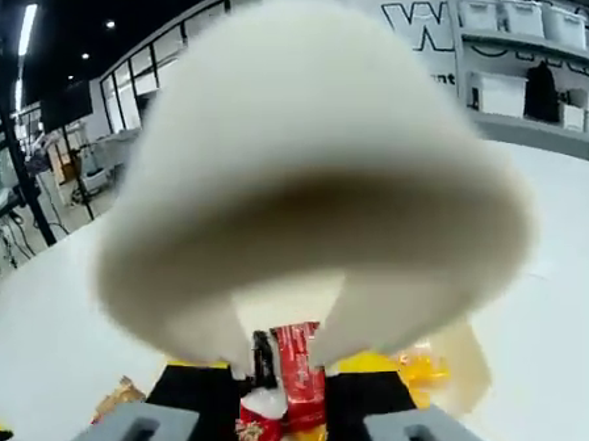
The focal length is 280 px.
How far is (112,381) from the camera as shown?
0.168 m

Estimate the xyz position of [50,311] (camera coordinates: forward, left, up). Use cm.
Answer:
(24.2, 31.5, -12.2)

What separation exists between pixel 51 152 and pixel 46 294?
14.851 ft

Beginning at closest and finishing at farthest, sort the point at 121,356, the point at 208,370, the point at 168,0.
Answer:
the point at 208,370
the point at 121,356
the point at 168,0

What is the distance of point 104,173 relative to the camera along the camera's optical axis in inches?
129.06

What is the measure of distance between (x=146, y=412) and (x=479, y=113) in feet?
6.657

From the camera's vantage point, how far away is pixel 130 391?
5.79 inches

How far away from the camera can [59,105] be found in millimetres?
1564

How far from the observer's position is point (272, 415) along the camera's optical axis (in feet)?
0.433

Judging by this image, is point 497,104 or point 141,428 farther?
point 497,104

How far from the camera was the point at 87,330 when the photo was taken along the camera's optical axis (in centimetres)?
22.0

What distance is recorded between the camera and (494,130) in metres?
1.602

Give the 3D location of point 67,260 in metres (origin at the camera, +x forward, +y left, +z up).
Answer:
(0.356, 0.387, -0.071)

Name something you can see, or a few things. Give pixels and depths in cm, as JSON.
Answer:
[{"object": "red-wrapped snack bar", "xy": [297, 372], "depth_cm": 15.7}]

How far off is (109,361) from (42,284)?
0.258 m

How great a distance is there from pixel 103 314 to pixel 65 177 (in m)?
4.672

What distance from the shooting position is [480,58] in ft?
5.256

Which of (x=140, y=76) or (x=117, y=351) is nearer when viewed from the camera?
(x=117, y=351)
